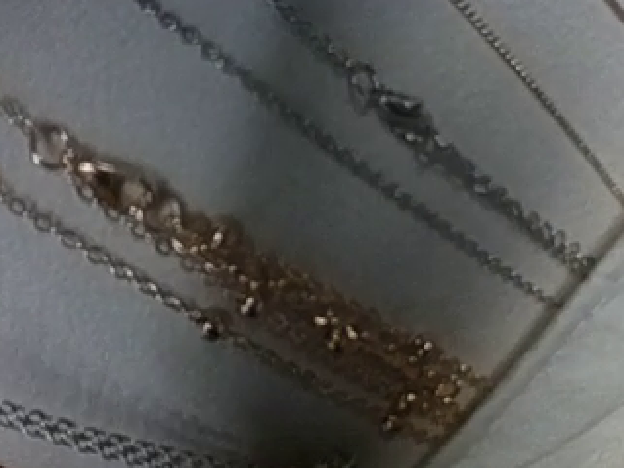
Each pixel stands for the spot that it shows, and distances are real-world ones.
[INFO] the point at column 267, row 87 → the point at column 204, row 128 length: 0.8 cm
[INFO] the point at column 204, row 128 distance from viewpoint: 7.0 cm
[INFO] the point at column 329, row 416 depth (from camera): 8.9 cm
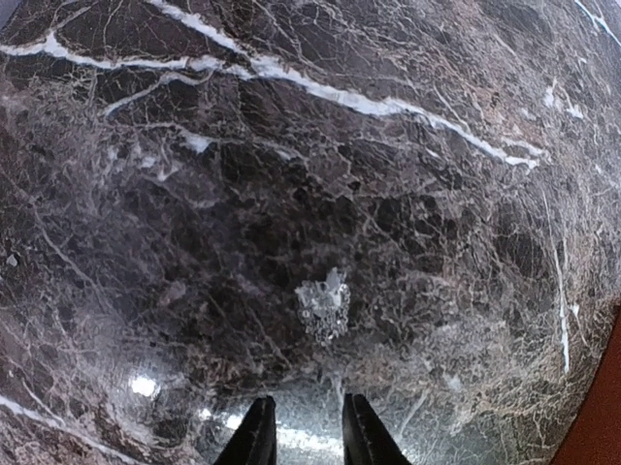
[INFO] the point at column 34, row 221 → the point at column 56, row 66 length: 6.6 cm
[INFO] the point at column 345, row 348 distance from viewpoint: 12.3 cm
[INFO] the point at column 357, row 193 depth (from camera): 12.4 cm
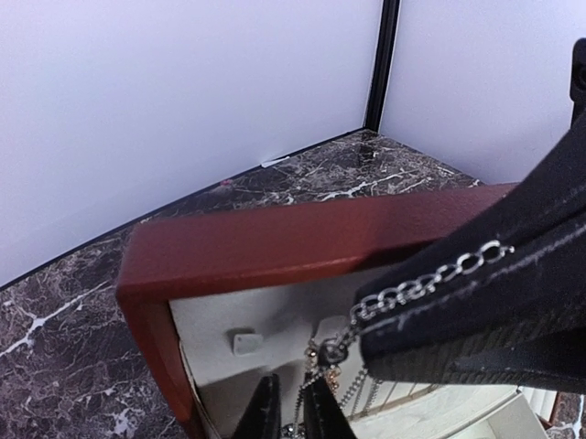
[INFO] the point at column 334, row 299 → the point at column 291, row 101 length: 53.2 cm
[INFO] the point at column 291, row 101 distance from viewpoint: 56.3 cm
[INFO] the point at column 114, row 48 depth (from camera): 30.2 cm
